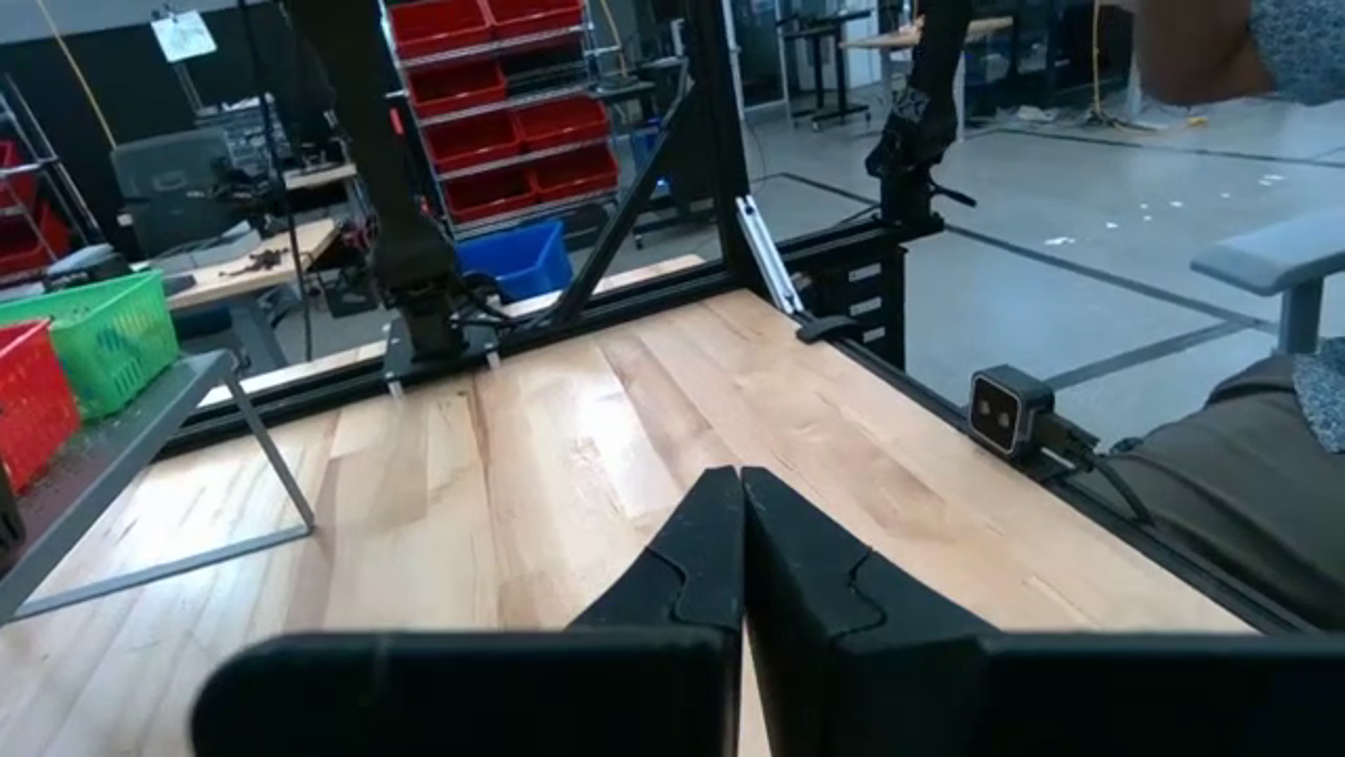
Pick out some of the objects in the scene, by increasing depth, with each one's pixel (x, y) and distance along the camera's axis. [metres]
1. red plastic basket: [38, 413], 0.327 m
2. gray metal stand: [99, 461], 0.334 m
3. green plastic basket: [110, 339], 0.385 m
4. small black camera: [1005, 406], 0.431 m
5. blue plastic bin: [526, 261], 2.148 m
6. red plastic bin: [436, 91], 3.469 m
7. red plastic bin: [465, 144], 3.566 m
8. metal storage rack: [543, 85], 3.574 m
9. red plastic bin: [576, 118], 3.649 m
10. red plastic bin: [507, 190], 3.681 m
11. red plastic bin: [583, 171], 3.737 m

